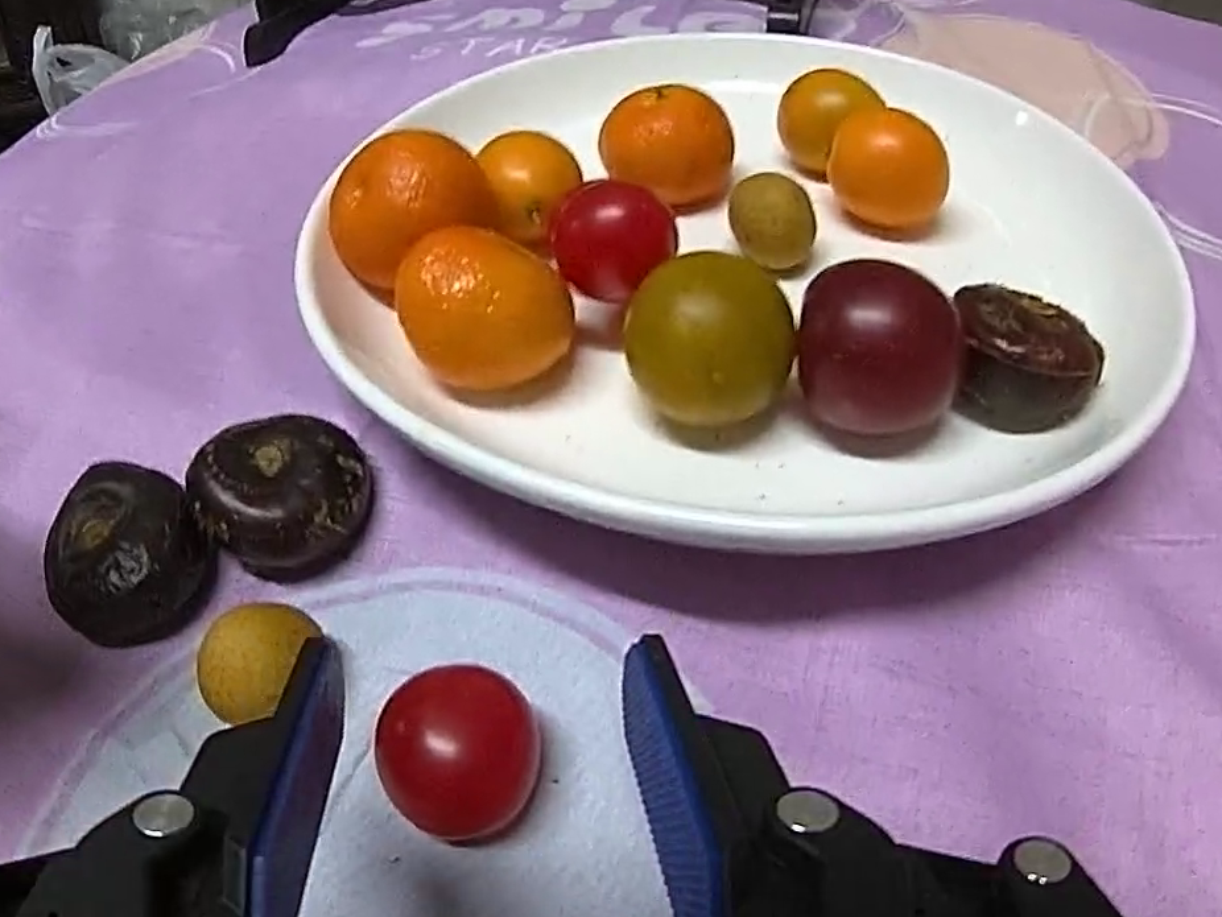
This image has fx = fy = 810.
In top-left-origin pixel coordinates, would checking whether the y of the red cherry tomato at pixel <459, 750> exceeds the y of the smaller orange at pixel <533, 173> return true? yes
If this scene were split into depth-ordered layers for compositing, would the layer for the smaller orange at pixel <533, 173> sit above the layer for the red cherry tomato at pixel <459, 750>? no
